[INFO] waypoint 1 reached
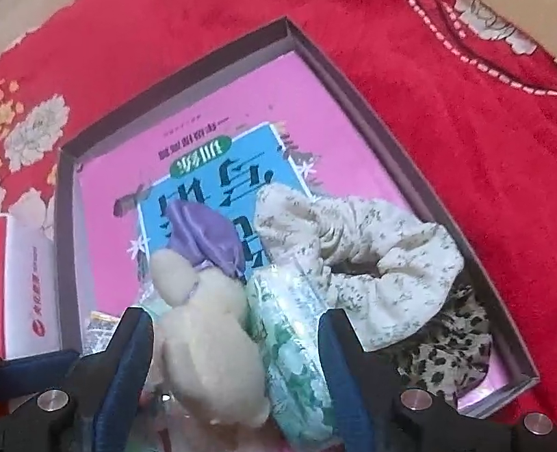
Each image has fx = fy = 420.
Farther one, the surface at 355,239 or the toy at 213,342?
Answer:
the surface at 355,239
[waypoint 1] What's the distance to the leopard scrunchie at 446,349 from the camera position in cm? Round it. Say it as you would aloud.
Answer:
seventeen centimetres
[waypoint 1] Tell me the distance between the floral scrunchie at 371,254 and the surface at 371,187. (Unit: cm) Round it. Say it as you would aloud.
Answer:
six centimetres
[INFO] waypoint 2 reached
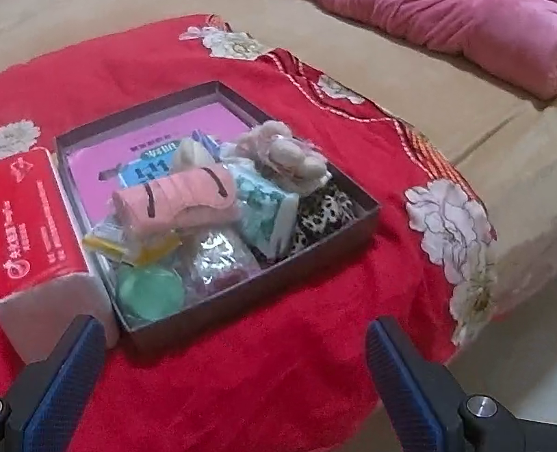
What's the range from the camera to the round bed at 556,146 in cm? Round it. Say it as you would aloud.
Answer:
forty-seven centimetres
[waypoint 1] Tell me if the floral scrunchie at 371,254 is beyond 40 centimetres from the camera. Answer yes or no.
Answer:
no
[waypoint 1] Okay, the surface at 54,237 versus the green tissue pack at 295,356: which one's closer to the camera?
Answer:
the green tissue pack at 295,356
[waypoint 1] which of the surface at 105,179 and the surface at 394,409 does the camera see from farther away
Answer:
the surface at 105,179
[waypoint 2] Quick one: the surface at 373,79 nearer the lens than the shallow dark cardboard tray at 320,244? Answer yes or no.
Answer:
no
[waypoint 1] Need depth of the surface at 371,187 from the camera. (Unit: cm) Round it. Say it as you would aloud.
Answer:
twenty-five centimetres
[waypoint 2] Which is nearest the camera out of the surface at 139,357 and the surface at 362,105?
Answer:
the surface at 139,357
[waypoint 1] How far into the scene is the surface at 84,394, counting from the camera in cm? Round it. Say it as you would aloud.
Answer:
eight centimetres
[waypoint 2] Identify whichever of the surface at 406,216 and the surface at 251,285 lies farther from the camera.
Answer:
the surface at 406,216
